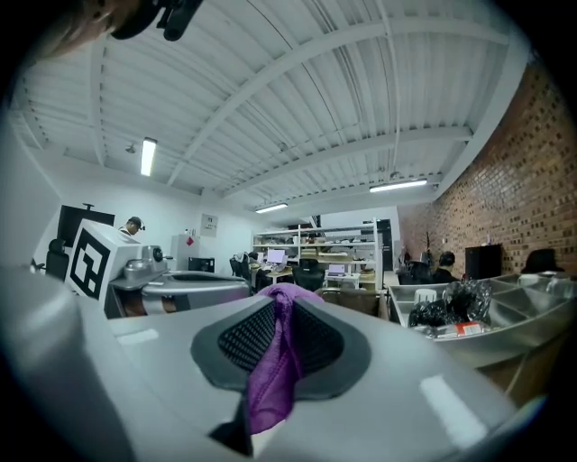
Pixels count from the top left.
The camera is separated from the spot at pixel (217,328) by 6 centimeters.
